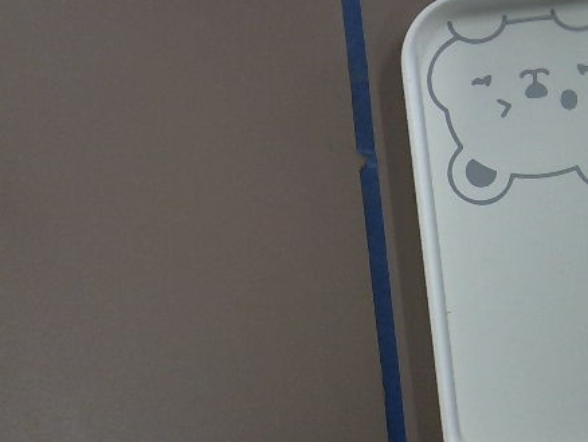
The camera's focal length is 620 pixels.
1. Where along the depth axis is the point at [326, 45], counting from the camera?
13.2 in
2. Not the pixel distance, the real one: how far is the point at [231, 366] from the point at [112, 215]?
4.2 in
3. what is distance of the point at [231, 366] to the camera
13.6 in
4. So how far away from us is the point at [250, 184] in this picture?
13.4 in
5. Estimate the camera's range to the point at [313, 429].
13.7 in
